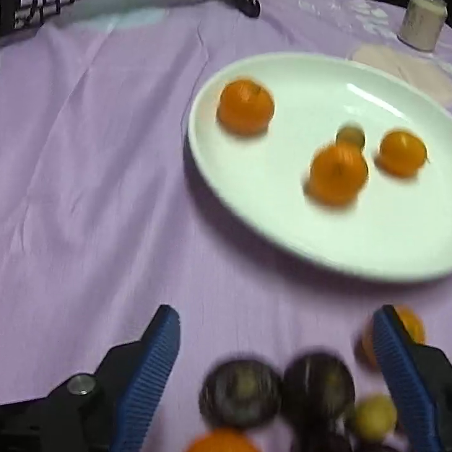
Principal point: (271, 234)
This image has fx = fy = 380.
Tell me the coordinates of the tangerine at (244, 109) in the camera's frame of reference, where the axes are x right, y down, z forward, in mm. [-22, -78, 279]
